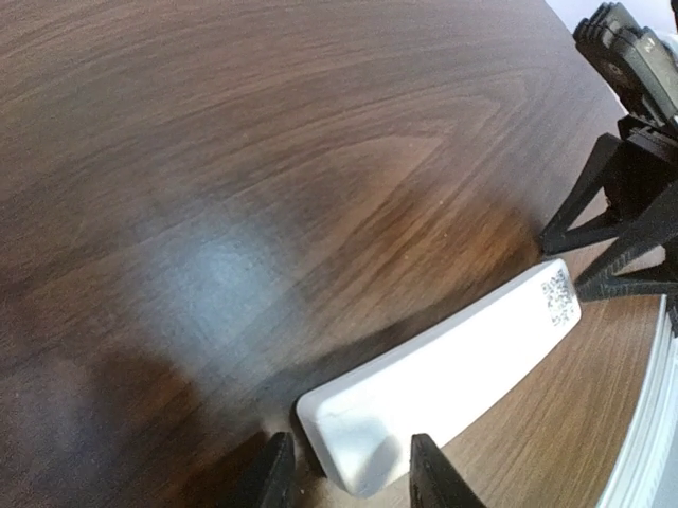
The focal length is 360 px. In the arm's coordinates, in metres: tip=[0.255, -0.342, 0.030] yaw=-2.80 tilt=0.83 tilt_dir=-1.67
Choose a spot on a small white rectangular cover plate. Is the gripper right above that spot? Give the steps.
Small white rectangular cover plate: at (434, 383)
Spot straight below the gripper: (351, 449)
Offset right in the picture: about 0.029 m
Offset up in the picture: about 0.019 m
Picture right, in the arm's axes = (cos(yaw), sin(yaw)) = (cos(-2.80), sin(-2.80)) = (-0.942, -0.335)
Picture up, in the arm's axes = (-sin(yaw), cos(yaw)) = (0.335, -0.942)
Move = offset right * picture right + offset up * picture up = 0.029 * (-0.942, -0.335) + 0.019 * (0.335, -0.942) = (-0.021, -0.028) m
New position = tip + move = (0.255, -0.342) + (-0.021, -0.028) = (0.234, -0.370) m
Length of the move = sqrt((-0.021)^2 + (-0.028)^2) = 0.035 m
Lined up (within 0.02 m)? 0.035 >= 0.02, so no
